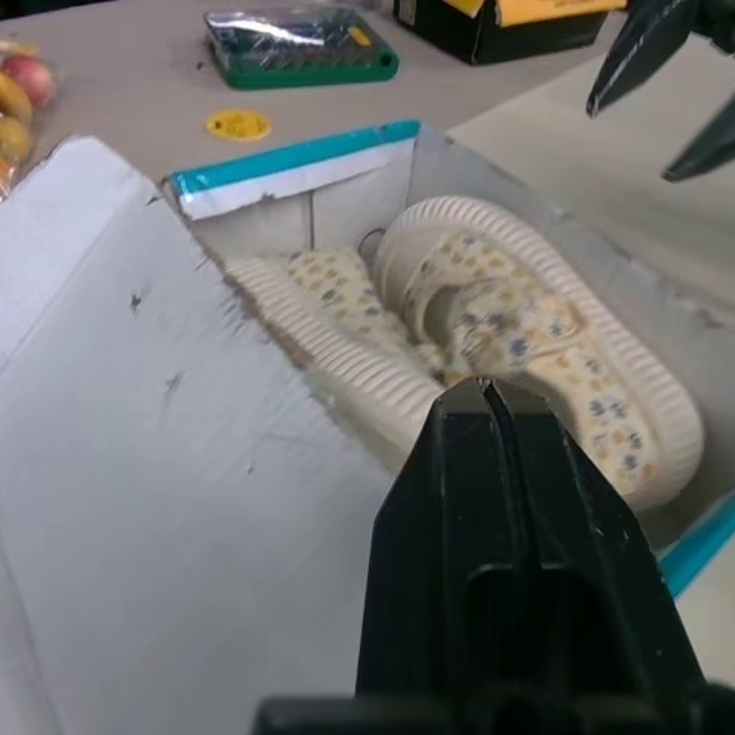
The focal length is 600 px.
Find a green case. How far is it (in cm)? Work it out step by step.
Position in the image: (303, 46)
Opposite edges: (211, 51), (384, 43)
Size in the image = √((384 − 211)² + (51 − 43)²) = 173 px
Real size ≈ 14.7 cm
Distance from the camera = focal length × real size ÷ size in the image = 600 × 14.7 ÷ 173 = 51.0 cm
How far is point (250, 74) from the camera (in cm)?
48.4
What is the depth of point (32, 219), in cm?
21.8
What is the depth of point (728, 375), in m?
0.215
